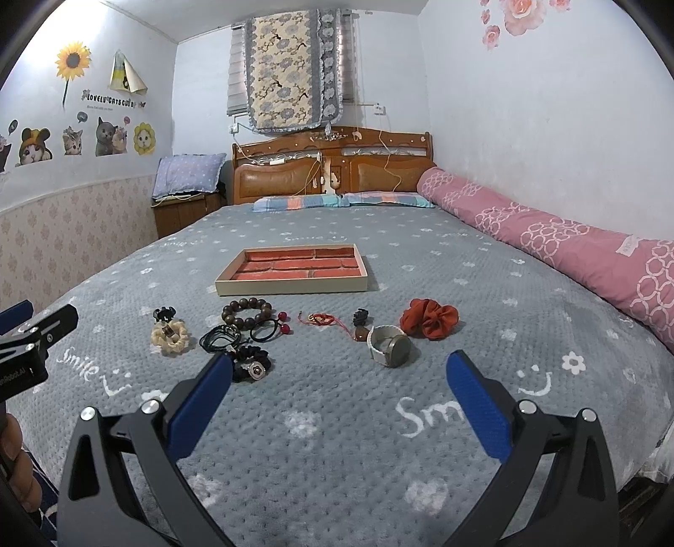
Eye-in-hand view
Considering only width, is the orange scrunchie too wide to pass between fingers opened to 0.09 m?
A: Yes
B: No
B: No

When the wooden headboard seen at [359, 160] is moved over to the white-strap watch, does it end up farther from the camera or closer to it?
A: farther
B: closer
B: closer

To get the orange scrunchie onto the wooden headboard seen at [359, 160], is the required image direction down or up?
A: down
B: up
B: up

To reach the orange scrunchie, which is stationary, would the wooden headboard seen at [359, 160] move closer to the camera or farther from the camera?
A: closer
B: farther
A: closer

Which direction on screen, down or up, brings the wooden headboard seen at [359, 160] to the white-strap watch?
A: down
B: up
A: down

